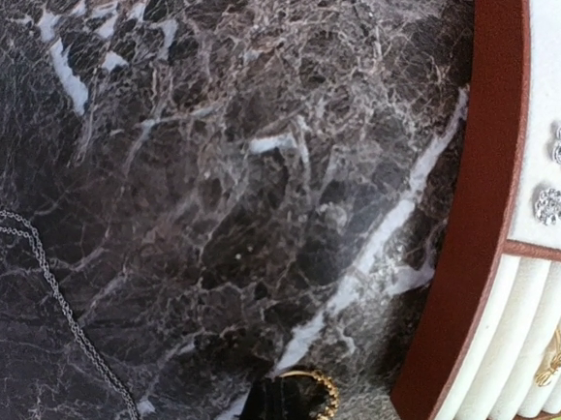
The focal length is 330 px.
> how far is point [411, 10] from point [379, 296] in real life
A) 45 mm
B) 154 mm
C) 83 mm
C
> What's the depth to point [351, 289]?
A) 63 mm
B) 90 mm
C) 44 mm
B
> From where this photo was taken, how far away is the dark marble table @ [256, 176]?
A) 791 mm
B) 84 mm
C) 374 mm
D) 177 mm
B
> Roughly how far is the dark marble table @ [256, 176] from point [131, 156] in the actual scene?
A) 60 mm
B) 34 mm
B
